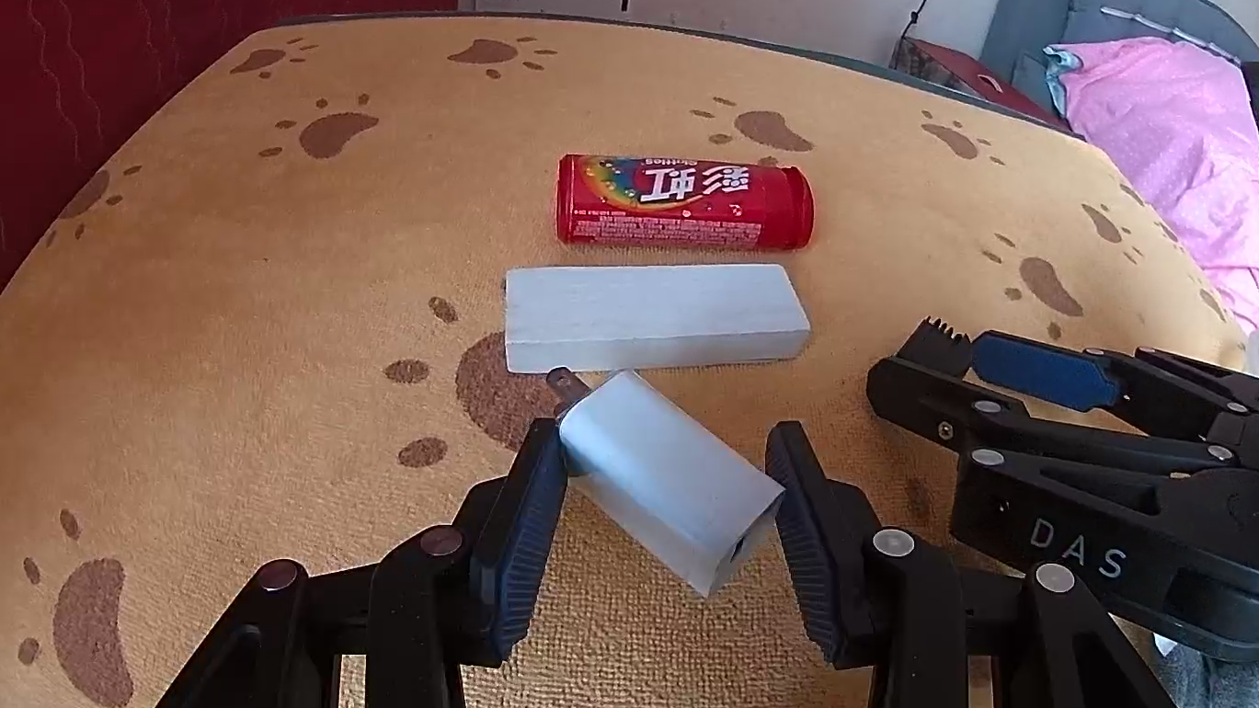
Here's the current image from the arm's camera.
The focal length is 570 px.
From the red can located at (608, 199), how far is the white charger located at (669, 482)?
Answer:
4.2 inches
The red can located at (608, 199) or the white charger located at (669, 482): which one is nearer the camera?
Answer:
the white charger
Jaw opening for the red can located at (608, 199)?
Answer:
1.2 inches
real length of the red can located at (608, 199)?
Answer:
3.6 inches
